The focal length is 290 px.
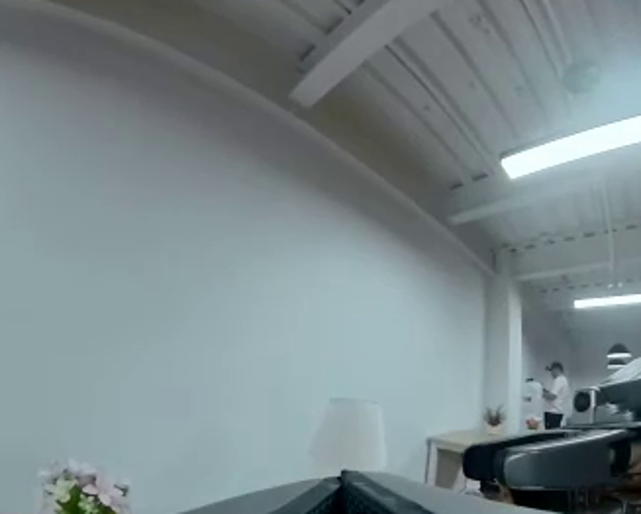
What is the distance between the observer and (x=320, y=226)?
153.6cm

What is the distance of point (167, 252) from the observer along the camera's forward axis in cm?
109.6

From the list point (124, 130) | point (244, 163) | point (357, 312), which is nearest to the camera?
point (124, 130)

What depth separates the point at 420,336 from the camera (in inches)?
72.65

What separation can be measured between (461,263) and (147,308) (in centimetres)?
230.2

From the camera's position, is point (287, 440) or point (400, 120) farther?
point (400, 120)

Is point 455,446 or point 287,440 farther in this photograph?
point 455,446

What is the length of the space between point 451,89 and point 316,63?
28.64 inches

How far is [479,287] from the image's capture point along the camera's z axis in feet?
8.269

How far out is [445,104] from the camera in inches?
60.75

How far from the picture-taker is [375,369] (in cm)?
154.7

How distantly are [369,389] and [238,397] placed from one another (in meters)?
0.745

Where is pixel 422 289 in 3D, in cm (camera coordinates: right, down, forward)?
(69.9, 20.9, 194.9)

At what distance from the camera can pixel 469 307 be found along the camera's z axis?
2.338m

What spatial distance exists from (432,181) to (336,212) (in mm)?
949

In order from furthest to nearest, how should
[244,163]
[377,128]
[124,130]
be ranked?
[377,128] > [244,163] > [124,130]

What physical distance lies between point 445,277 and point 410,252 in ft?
1.542

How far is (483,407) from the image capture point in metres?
2.234

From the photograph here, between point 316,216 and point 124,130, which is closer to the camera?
point 124,130

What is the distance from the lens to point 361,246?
1684 mm

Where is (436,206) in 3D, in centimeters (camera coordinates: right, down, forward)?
(83.4, -38.5, 209.0)

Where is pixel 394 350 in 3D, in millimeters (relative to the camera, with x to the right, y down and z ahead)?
(448, 554, 1673)

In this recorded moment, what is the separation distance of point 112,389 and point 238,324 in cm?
53.4
